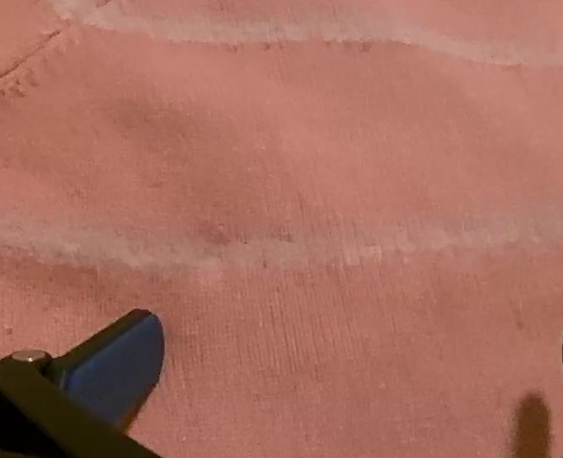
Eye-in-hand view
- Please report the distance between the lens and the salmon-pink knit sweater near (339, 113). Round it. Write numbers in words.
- Nineteen centimetres
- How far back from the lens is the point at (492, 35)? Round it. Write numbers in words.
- Twenty-three centimetres
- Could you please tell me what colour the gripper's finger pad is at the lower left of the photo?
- Dark blue.
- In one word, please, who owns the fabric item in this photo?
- Unknown; I can't tell that from the photo.
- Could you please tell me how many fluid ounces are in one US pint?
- There are 16 US fluid ounces in one US pint.
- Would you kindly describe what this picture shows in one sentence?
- It shows a close-up of pink knitted fabric with pale stripes and a seam at the top left, with part of a gripper at the lower left and a blurry brown shape at the lower right.
